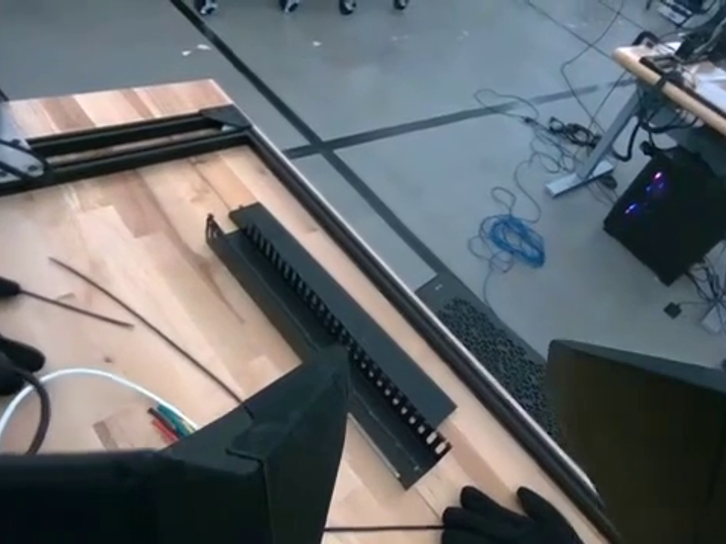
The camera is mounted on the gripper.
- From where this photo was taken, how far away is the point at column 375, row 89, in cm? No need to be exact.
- roughly 275 centimeters
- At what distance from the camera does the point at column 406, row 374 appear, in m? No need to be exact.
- roughly 0.58 meters
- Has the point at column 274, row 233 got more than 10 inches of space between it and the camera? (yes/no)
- yes
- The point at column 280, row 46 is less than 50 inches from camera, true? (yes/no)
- no
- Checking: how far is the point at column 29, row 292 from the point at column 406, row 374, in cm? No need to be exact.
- roughly 42 centimeters
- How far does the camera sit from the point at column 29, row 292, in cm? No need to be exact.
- roughly 55 centimeters
